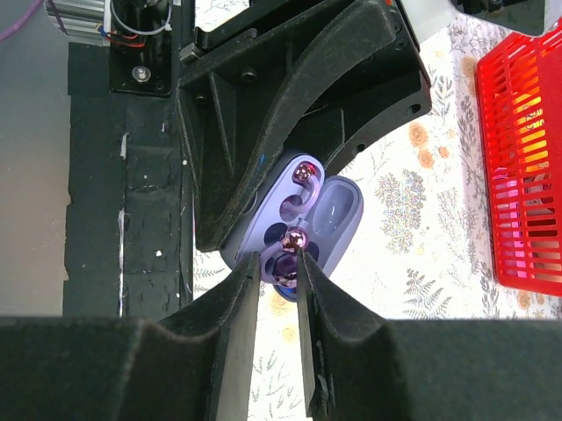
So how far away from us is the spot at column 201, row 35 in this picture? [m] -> 0.160
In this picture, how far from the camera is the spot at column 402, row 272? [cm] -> 48.9
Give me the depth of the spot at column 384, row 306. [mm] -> 472
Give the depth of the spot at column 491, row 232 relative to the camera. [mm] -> 551
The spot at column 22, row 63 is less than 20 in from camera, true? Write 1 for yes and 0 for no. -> 1
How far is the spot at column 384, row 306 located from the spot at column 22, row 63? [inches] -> 20.6
